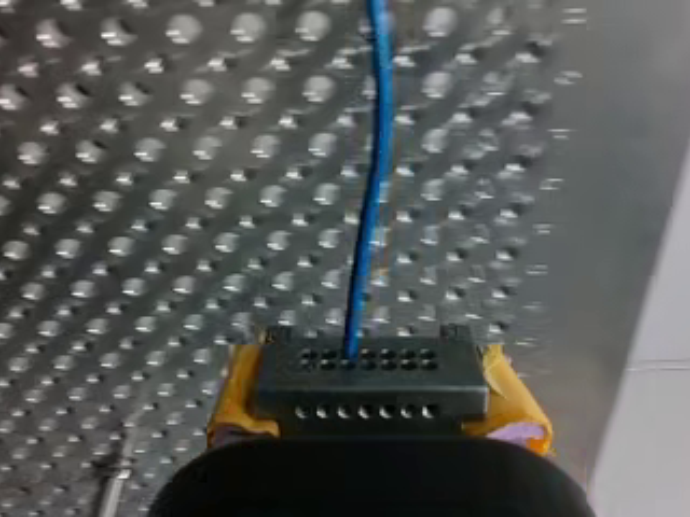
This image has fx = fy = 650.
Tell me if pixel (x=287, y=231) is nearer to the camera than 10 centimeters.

no

